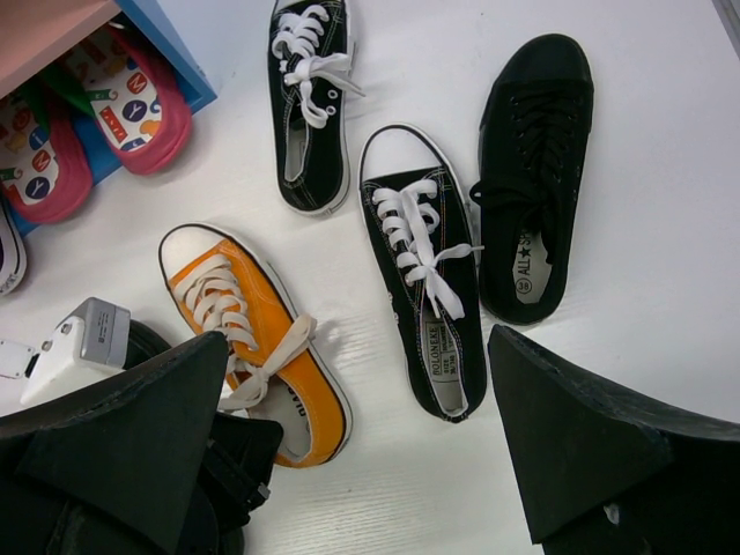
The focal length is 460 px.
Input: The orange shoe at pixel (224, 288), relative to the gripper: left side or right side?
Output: left
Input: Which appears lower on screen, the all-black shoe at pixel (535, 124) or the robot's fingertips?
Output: the robot's fingertips
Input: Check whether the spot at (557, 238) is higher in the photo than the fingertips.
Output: yes
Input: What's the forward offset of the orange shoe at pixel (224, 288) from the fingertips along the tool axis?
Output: approximately 15.6 centimetres
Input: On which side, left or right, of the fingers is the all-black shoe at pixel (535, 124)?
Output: right
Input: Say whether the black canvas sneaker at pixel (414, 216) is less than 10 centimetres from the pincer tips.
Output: no
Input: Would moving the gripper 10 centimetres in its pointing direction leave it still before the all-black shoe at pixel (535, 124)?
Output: yes
